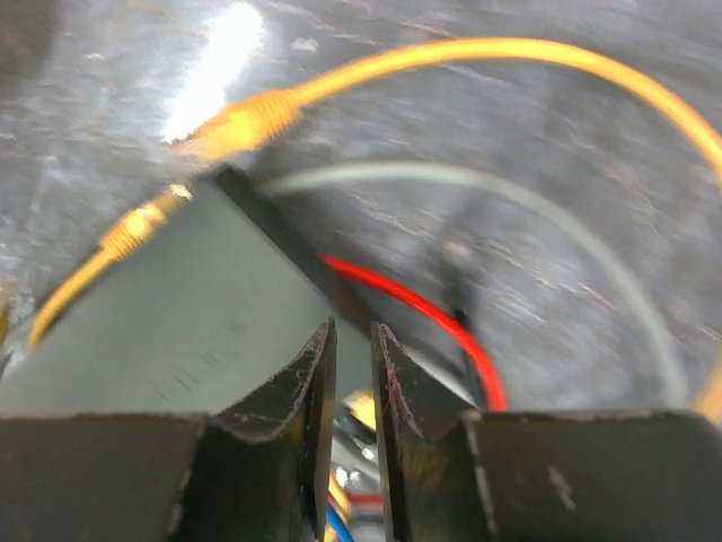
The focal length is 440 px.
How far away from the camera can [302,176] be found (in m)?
0.180

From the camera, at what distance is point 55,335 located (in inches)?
6.76

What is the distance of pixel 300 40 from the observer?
0.527 ft

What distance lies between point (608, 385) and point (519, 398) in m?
0.042

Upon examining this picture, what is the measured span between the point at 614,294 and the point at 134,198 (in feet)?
0.695

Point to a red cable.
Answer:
(421, 305)

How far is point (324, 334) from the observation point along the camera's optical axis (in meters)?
0.130

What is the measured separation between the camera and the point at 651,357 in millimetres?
201

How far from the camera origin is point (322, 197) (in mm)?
183

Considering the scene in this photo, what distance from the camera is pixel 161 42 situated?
0.539ft

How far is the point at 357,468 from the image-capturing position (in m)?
0.208

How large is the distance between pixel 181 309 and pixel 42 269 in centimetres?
9.5

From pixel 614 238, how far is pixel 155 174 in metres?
0.193

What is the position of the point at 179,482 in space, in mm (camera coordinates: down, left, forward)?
(15, 13, 31)

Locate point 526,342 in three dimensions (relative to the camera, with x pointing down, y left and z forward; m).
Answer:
(0.032, -0.077, 0.203)

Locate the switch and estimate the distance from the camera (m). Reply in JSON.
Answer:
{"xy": [169, 328], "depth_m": 0.168}

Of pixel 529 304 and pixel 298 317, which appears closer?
pixel 298 317

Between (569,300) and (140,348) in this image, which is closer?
(140,348)

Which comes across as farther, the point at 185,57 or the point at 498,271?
the point at 498,271
